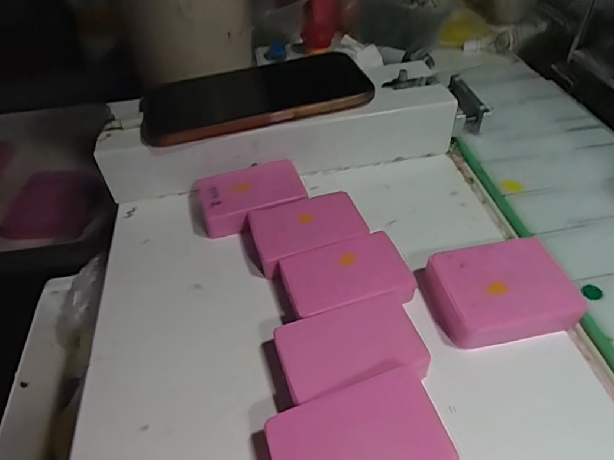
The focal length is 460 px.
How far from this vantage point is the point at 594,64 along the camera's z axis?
40.8cm

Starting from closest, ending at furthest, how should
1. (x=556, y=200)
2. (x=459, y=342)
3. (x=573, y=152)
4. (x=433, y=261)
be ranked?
1. (x=459, y=342)
2. (x=433, y=261)
3. (x=556, y=200)
4. (x=573, y=152)

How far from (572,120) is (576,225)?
4.97 inches

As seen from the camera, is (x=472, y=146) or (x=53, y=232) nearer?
(x=472, y=146)

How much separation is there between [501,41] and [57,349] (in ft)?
1.754

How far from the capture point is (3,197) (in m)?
0.510

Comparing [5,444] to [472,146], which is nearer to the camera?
[5,444]

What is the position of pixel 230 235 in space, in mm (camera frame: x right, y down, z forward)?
(-51, 3, 306)

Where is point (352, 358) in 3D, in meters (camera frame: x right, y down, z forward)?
(0.022, 0.061, 0.216)

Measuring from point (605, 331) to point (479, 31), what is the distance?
419 millimetres

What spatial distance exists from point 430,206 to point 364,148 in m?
0.068

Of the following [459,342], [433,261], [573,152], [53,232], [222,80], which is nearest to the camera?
[459,342]

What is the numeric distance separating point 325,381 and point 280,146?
0.179 meters

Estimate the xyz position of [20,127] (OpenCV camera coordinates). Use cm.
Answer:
(-41.0, -14.7, 65.3)

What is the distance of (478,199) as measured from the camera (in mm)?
325

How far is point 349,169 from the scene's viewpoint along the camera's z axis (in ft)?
1.150

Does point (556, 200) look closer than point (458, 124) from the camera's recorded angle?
Yes

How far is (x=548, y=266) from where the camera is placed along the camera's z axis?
250mm

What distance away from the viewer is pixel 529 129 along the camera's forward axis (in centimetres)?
35.4

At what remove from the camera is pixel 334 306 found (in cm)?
23.9

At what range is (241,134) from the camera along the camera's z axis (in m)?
0.313

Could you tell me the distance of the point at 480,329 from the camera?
0.225 m

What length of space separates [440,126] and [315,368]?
217mm
